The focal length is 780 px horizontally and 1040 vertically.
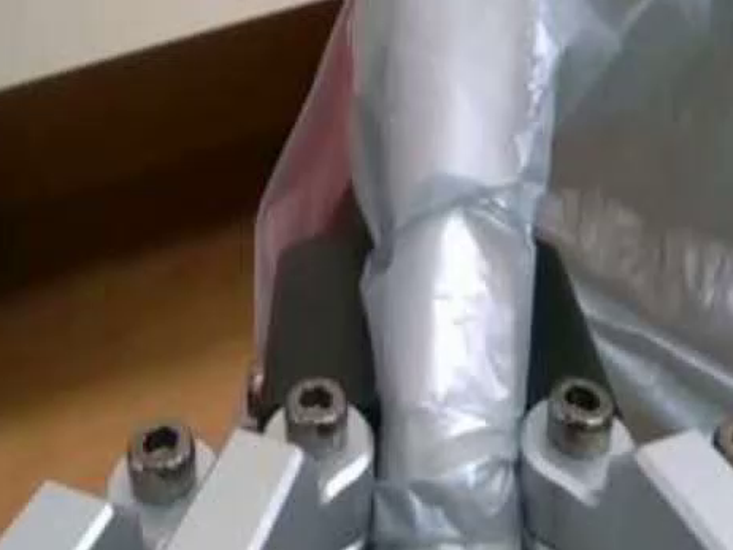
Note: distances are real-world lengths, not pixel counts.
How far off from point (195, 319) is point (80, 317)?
89mm

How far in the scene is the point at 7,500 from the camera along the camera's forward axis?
0.461m

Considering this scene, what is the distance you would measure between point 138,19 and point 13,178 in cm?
38.4

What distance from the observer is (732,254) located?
0.170 meters

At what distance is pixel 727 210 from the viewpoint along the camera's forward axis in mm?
164

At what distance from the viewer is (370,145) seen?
109 millimetres

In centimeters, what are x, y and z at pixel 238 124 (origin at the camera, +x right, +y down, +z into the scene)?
(-11.7, -10.3, 69.9)

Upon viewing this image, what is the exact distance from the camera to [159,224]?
633 millimetres

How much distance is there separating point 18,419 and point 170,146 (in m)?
0.247

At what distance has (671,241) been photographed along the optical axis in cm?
16.8

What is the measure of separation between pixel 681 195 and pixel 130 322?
0.462 m

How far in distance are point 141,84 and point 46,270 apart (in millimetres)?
144

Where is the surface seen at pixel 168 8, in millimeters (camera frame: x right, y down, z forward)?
(-87, -87, 332)

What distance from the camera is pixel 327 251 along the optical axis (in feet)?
0.393

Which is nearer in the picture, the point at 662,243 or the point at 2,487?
the point at 662,243

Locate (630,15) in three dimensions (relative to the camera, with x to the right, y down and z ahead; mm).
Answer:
(44, -33, 130)

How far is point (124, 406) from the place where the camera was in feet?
1.655

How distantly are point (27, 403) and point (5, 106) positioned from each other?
0.709 feet

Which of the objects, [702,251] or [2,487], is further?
[2,487]

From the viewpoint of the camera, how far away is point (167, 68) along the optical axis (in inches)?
25.86
